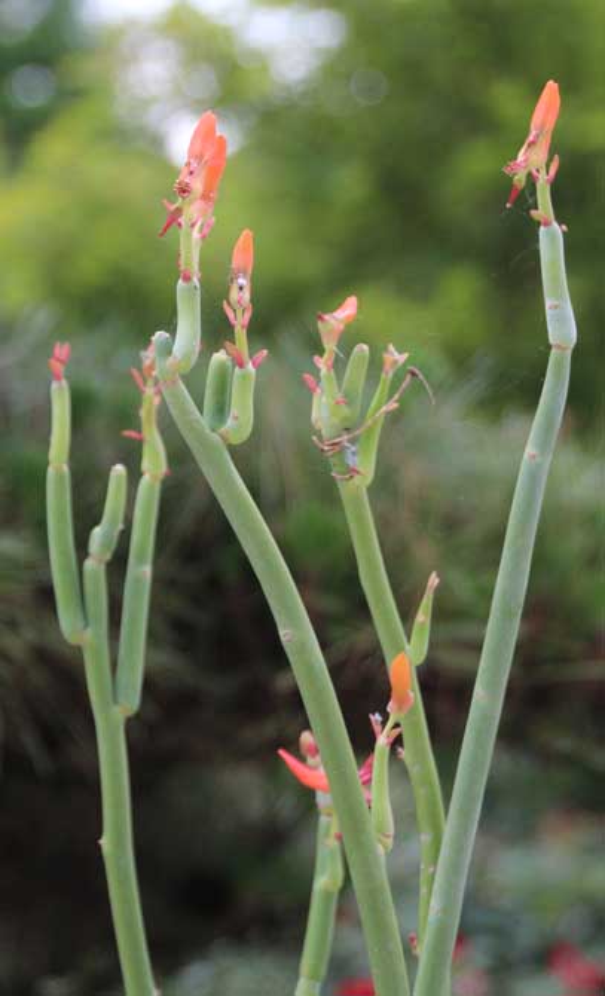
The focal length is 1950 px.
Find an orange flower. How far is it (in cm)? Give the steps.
Position in the image: (198, 176)
Opposite edges: (162, 234), (214, 116)
Size in pixels = √((214 - 162)² + (234 - 116)²) = 129 px
True size ≈ 3.9 cm
Distance = focal length × true size / size in pixels = 1950 × 3.9 / 129 = 59.0 cm
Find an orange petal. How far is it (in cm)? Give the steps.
Position in the image: (400, 684)
Opposite edges: (400, 712), (402, 651)
Size in pixels = √((402 - 400)² + (712 - 651)²) = 61 px
True size ≈ 1.9 cm
Distance = focal length × true size / size in pixels = 1950 × 1.9 / 61 = 60.7 cm
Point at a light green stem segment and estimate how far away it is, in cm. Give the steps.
Position in the image: (415, 715)
Opposite edges: (357, 479), (419, 947)
Size in pixels = √((419 - 357)² + (947 - 479)²) = 472 px
True size ≈ 15.4 cm
Distance = focal length × true size / size in pixels = 1950 × 15.4 / 472 = 63.6 cm
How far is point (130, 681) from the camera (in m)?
0.684
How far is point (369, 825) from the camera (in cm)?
60.1
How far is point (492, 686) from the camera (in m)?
0.600
